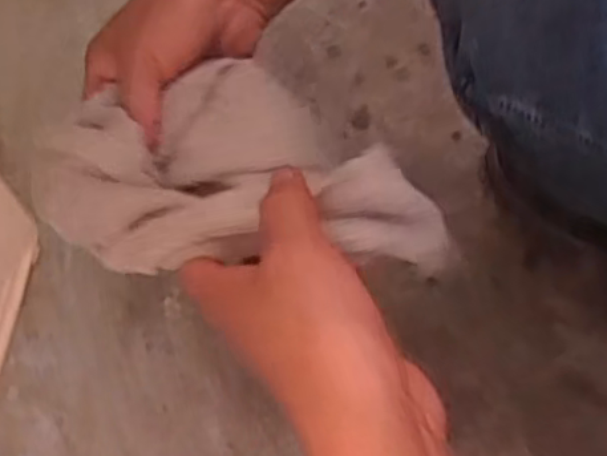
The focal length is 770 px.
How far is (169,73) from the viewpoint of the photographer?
36.7 centimetres

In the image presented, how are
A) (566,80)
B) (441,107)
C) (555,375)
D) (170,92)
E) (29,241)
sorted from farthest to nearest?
(441,107) → (555,375) → (29,241) → (170,92) → (566,80)

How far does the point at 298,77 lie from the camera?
2.143ft

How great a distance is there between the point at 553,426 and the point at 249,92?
367mm

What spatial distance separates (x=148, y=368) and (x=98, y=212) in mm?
247

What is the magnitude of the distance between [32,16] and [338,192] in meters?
0.477

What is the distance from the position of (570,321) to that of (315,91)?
272 millimetres

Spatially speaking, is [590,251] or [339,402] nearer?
[339,402]

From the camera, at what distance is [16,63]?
0.652 meters

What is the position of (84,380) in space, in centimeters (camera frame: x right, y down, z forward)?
(-16.3, 11.3, 56.0)

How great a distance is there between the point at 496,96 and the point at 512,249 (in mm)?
316

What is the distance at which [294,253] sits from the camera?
0.247 m

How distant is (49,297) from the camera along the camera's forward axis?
1.881 feet

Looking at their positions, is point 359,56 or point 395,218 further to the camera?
point 359,56

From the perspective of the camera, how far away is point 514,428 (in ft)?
1.905

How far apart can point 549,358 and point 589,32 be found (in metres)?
0.362

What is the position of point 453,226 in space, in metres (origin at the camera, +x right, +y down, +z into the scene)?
(0.118, -0.001, 0.623)

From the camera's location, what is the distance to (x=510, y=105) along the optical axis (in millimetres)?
328

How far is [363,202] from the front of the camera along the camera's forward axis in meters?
0.313

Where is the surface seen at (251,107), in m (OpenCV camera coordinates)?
(-0.025, -0.056, 0.364)

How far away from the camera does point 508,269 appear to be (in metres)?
0.619

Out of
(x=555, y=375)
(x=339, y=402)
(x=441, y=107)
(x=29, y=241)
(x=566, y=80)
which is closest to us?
(x=339, y=402)

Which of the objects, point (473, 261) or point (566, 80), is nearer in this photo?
point (566, 80)
